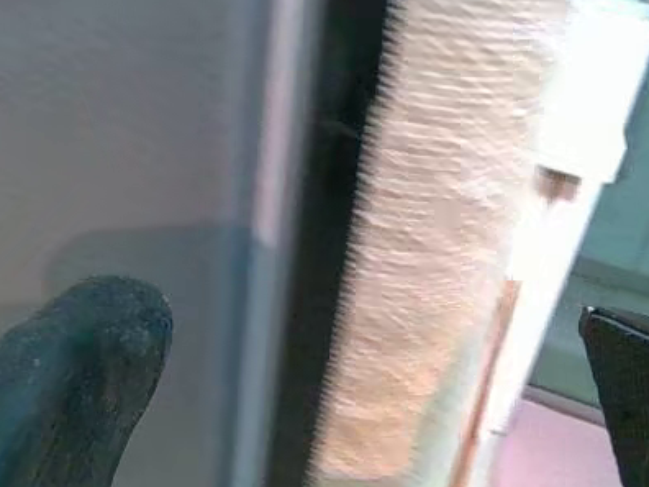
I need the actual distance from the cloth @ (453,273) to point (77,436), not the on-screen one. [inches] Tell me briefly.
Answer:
Close to 2.4 inches.
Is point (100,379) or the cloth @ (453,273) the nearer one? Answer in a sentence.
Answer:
The nearer one is point (100,379).
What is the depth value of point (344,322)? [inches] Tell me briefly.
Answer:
Estimated at 4.3 inches.
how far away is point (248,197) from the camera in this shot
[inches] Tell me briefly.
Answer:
About 4.1 inches.
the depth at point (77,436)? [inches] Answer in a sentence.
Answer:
It's roughly 2.7 inches from the lens.
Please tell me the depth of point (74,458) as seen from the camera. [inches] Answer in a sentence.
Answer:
I'd say 2.7 inches.
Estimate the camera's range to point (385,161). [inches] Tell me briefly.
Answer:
Depth: 3.7 inches.
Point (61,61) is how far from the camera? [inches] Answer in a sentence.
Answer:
That's 3.8 inches.
